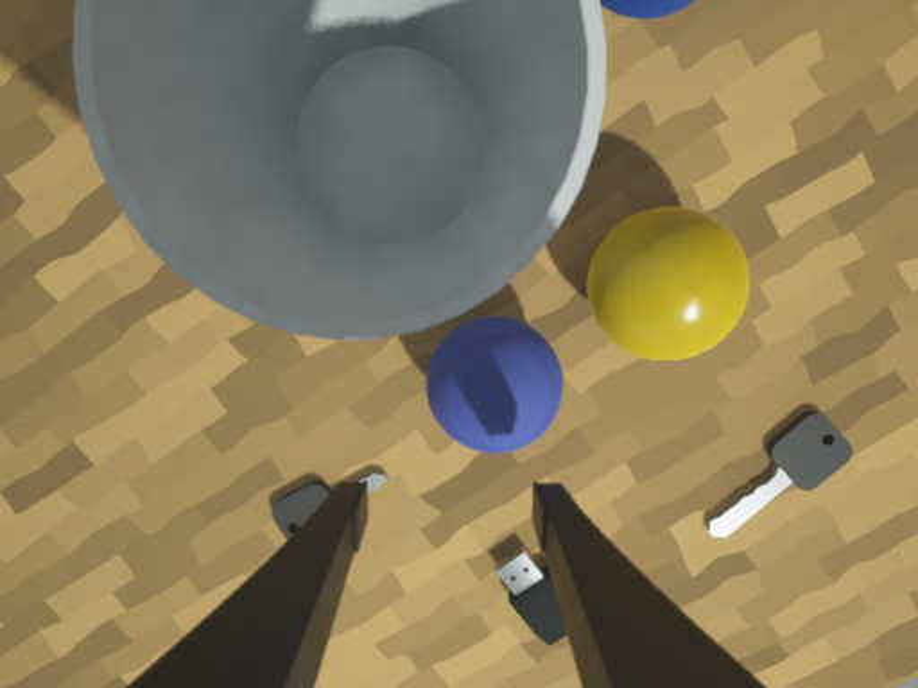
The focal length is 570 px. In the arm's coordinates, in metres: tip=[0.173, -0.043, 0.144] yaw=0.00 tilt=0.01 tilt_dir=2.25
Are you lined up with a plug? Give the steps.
Plug: at (533, 595)
Going straight down, the gripper lands at: (451, 424)
Offset right in the picture ≈ 0.028 m
Offset up in the picture ≈ -0.058 m
Picture right, in the arm's axes = (cos(yaw), sin(yaw)) = (cos(0.00), sin(0.00)) = (1.000, 0.000)
Picture up, in the arm's axes = (-sin(yaw), cos(yaw)) = (0.000, 1.000)
Move = offset right × picture right + offset up × picture up = 0.028 × (1.000, 0.000) + (-0.058) × (0.000, 1.000) = (0.028, -0.058) m
New position = tip + move = (0.173, -0.043) + (0.028, -0.058) = (0.201, -0.101) m
Length of the move = √(0.028² + (-0.058)²) = 0.064 m
Lined up (within 0.02 m)? 0.064 ≥ 0.02, so no
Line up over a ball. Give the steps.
Ball: at (493, 384)
Going straight down, the gripper lands at: (451, 424)
Offset right in the picture ≈ 0.011 m
Offset up in the picture ≈ 0.024 m
Picture right, in the arm's axes = (cos(yaw), sin(yaw)) = (cos(0.00), sin(0.00)) = (1.000, 0.000)
Picture up, in the arm's axes = (-sin(yaw), cos(yaw)) = (0.000, 1.000)
Move = offset right × picture right + offset up × picture up = 0.011 × (1.000, 0.000) + 0.024 × (0.000, 1.000) = (0.011, 0.024) m
New position = tip + move = (0.173, -0.043) + (0.011, 0.024) = (0.184, -0.019) m
Length of the move = √(0.011² + 0.024²) = 0.026 m
Lined up to begin with (within 0.02 m)? 0.026 ≥ 0.02, so no
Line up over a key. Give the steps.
Key: at (309, 500)
Going straight down, the gripper lands at: (451, 424)
Offset right in the picture ≈ -0.047 m
Offset up in the picture ≈ -0.026 m
Picture right, in the arm's axes = (cos(yaw), sin(yaw)) = (cos(0.00), sin(0.00)) = (1.000, 0.000)
Picture up, in the arm's axes = (-sin(yaw), cos(yaw)) = (0.000, 1.000)
Move = offset right × picture right + offset up × picture up = -0.047 × (1.000, 0.000) + (-0.026) × (0.000, 1.000) = (-0.047, -0.026) m
New position = tip + move = (0.173, -0.043) + (-0.047, -0.026) = (0.126, -0.069) m
Length of the move = √((-0.047)² + (-0.026)²) = 0.054 m
Lined up to begin with (within 0.02 m)? 0.054 ≥ 0.02, so no
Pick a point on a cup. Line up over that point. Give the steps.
Cup: at (343, 147)
Going straight down, the gripper lands at: (451, 424)
Offset right in the picture ≈ -0.032 m
Offset up in the picture ≈ 0.087 m
Picture right, in the arm's axes = (cos(yaw), sin(yaw)) = (cos(0.00), sin(0.00)) = (1.000, 0.000)
Picture up, in the arm's axes = (-sin(yaw), cos(yaw)) = (0.000, 1.000)
Move = offset right × picture right + offset up × picture up = -0.032 × (1.000, 0.000) + 0.087 × (0.000, 1.000) = (-0.032, 0.087) m
New position = tip + move = (0.173, -0.043) + (-0.032, 0.087) = (0.141, 0.044) m
Length of the move = √((-0.032)² + 0.087²) = 0.093 m
Lined up to begin with (within 0.02 m)? 0.093 ≥ 0.02, so no
